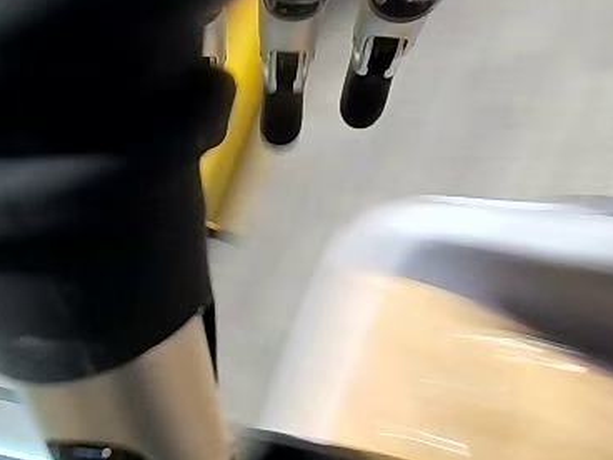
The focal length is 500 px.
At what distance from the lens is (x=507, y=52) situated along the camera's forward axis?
3.128 ft

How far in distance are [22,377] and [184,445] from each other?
35mm

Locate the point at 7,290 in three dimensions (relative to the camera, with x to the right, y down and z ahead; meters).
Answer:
(-0.038, 0.008, 0.060)

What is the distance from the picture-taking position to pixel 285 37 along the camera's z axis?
134mm

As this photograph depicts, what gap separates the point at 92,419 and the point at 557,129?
2.785ft

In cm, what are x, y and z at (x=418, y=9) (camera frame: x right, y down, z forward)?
(2.6, -5.3, 12.3)

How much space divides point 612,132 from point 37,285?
31.80 inches

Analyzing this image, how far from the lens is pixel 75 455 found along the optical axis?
0.081 m

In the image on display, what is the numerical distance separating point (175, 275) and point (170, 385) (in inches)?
0.87

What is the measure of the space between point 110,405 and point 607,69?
86.8cm

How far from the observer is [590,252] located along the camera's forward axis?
0.634ft

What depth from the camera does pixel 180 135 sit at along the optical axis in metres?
0.059

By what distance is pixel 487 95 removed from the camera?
955mm

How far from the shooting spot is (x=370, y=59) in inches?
5.87

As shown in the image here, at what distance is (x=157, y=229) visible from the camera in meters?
0.065

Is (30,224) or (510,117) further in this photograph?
(510,117)

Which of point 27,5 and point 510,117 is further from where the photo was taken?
point 510,117

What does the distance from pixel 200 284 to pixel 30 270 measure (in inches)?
1.03

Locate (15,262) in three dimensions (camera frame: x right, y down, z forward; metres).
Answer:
(-0.035, 0.004, 0.058)

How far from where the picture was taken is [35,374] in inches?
2.68
